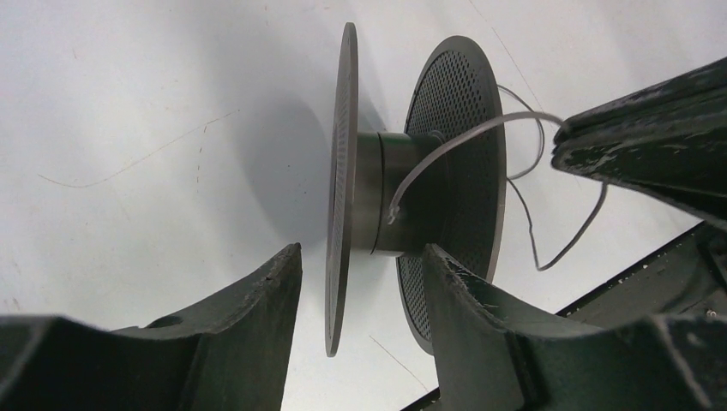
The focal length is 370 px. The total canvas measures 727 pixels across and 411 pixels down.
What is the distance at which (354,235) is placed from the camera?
20.2 centimetres

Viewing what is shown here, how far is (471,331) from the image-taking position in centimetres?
8.1

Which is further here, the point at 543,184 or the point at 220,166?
the point at 543,184

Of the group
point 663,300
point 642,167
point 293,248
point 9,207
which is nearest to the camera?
point 642,167

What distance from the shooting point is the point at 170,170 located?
324 millimetres

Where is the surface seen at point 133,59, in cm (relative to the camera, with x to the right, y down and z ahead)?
(-20.9, -13.2, 32.8)

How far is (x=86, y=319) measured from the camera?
11.94 inches

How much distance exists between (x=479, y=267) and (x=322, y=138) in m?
0.217

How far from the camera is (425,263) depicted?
136mm

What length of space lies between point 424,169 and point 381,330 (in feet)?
0.614

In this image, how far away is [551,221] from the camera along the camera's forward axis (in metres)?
0.369

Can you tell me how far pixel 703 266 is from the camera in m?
0.385

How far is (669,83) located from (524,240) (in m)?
0.283

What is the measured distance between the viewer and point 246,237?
1.073 ft

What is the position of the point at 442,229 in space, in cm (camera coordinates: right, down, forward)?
(4.3, 1.3, 20.8)

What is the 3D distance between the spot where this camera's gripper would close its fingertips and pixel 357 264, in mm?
193

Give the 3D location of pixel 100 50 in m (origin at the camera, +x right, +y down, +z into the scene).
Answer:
(-0.236, -0.138, 0.325)

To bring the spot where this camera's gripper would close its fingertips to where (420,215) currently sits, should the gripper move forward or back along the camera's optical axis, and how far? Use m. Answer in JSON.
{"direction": "forward", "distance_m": 0.057}

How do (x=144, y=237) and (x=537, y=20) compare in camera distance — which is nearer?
(x=144, y=237)

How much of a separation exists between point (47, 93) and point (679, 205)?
1.425ft

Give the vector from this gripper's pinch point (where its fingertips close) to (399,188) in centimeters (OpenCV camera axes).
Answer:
(2.0, -2.8, 5.1)

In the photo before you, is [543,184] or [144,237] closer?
[144,237]

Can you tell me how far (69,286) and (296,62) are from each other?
0.903ft

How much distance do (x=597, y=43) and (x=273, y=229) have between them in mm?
392

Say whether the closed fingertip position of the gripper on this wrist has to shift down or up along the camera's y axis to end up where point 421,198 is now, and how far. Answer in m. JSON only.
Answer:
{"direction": "up", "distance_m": 0.023}

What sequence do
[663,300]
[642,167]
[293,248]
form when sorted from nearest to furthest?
[642,167]
[293,248]
[663,300]

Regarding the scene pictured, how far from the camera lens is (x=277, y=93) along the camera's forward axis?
343 mm
